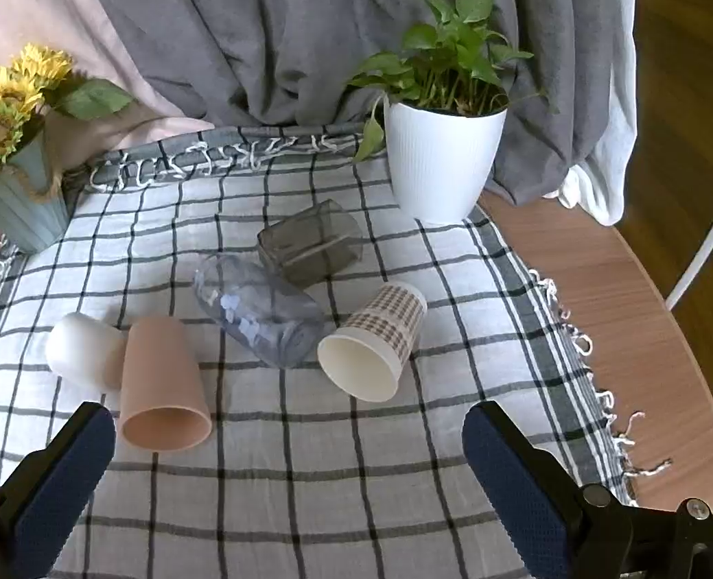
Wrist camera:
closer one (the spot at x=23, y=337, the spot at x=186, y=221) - The spot at x=23, y=337.
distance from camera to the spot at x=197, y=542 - 26.6 centimeters.
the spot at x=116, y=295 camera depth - 42.4 centimeters.
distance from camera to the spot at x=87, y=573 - 23.1 centimeters.
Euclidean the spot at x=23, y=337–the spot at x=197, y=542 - 31.4 centimeters.
